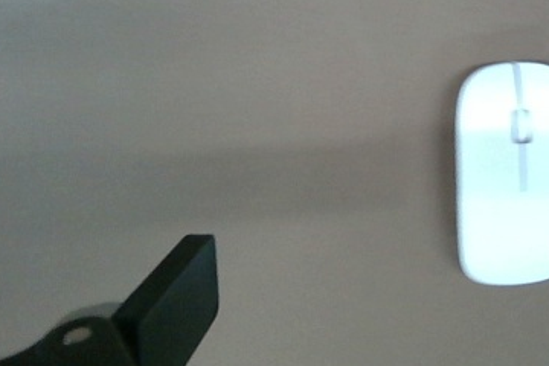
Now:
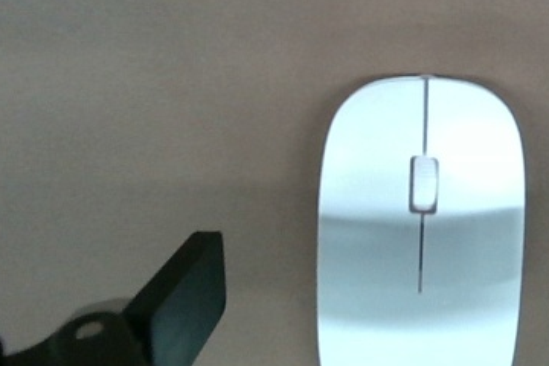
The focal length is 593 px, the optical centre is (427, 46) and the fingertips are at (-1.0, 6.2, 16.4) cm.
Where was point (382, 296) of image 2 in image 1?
[499, 195]
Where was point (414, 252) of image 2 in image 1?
[517, 167]
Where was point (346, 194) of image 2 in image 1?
[474, 136]
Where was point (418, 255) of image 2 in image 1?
[519, 168]
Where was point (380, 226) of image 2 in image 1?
[495, 155]
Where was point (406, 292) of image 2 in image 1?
[514, 189]
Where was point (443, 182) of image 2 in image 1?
[532, 124]
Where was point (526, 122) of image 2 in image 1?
out of view
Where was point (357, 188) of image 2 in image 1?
[480, 133]
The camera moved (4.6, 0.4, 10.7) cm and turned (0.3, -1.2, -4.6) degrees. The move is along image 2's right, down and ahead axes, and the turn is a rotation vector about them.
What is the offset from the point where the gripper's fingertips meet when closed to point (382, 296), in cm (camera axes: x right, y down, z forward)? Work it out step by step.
Same point in image 1: (499, 195)
Lens distortion: small
Without the rotation = (499, 195) rotated by (-0.3, 1.2, 4.6) degrees = (499, 205)
Shift in x = 499 - 382 = 117 px
Pixels from centre = 499 - 427 = 72 px
Depth = (focal length * move right - pixels from centre * move ahead) / shift = (593 * 4.6 - 72 * 10.7) / 117 = (2727.8 - 770.4) / 117 = 1957.4 / 117 = 16.7 cm
Right of the camera = (x - centre x) * depth / focal length = (382 - 427) * 16.7 / 593 = -1.3 cm
Down from the camera = (y - centre y) * depth / focal length = (296 - 46) * 16.7 / 593 = 7.0 cm
From the fingertips = (right, down, depth) - fingertips = (-1.3, 7.0, 16.7) - (-1.0, 6.2, 16.4) = (-0.3, 0.8, 0.3) cm
Is that point where the fingertips would close? yes
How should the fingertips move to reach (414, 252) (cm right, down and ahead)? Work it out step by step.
Same point in image 1: (517, 167)
Lens distortion: small
Without the rotation = (517, 167) rotated by (-0.3, 1.2, 4.6) degrees = (520, 178)
Shift in x = 520 - 414 = 106 px
Pixels from centre = 520 - 427 = 93 px
Depth = (focal length * move right - pixels from centre * move ahead) / shift = (593 * 4.6 - 93 * 10.7) / 106 = (2727.8 - 995.1) / 106 = 1732.7 / 106 = 16.3 cm
Right of the camera = (x - centre x) * depth / focal length = (414 - 427) * 16.3 / 593 = -0.4 cm
Down from the camera = (y - centre y) * depth / focal length = (252 - 46) * 16.3 / 593 = 5.7 cm
From the fingertips = (right, down, depth) - fingertips = (-0.4, 5.7, 16.3) - (-1.0, 6.2, 16.4) = (0.6, -0.5, -0.1) cm
Is that point where the fingertips would close? yes
